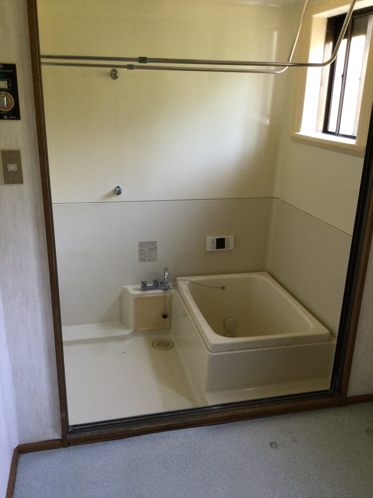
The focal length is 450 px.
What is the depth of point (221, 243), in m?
3.130
